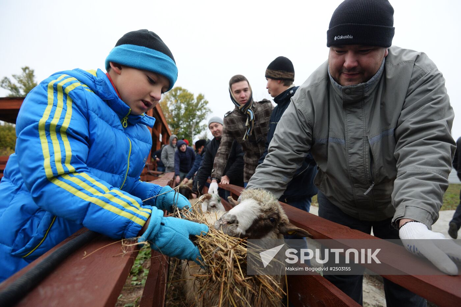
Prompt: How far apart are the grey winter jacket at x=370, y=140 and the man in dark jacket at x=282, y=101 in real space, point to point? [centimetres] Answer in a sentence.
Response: Taking depth into account, the grey winter jacket at x=370, y=140 and the man in dark jacket at x=282, y=101 are 83.7 cm apart.

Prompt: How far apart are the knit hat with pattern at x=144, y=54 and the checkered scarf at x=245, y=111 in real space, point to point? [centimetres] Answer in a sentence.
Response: Taking depth into account, the knit hat with pattern at x=144, y=54 and the checkered scarf at x=245, y=111 are 129.1 cm apart.

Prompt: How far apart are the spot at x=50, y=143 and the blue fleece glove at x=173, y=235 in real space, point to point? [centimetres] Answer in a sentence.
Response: Taking depth into account, the spot at x=50, y=143 and the blue fleece glove at x=173, y=235 are 37.9 cm apart.

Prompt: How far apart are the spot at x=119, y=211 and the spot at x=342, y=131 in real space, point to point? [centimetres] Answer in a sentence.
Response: Taking depth into account, the spot at x=119, y=211 and the spot at x=342, y=131 are 90.7 cm apart.

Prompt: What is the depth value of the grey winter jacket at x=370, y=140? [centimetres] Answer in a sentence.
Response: The z-distance from the camera to the grey winter jacket at x=370, y=140 is 106.2 cm.

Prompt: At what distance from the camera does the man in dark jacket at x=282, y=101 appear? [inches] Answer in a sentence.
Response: In this image, the depth of the man in dark jacket at x=282, y=101 is roughly 71.6 in.

